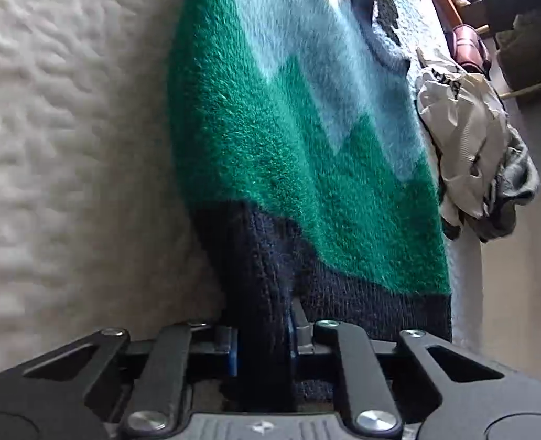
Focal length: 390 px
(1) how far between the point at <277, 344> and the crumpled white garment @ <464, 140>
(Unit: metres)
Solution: ~0.497 m
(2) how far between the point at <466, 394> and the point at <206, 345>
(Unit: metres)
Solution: ~0.062 m
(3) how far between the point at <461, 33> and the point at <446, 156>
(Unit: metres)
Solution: ~1.323 m
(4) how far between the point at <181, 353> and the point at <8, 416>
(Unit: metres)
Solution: ~0.042 m
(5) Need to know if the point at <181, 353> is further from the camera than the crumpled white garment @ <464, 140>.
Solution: No
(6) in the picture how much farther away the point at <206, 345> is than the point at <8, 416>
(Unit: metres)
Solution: ~0.041 m
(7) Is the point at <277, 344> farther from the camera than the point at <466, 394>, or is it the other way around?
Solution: The point at <277, 344>
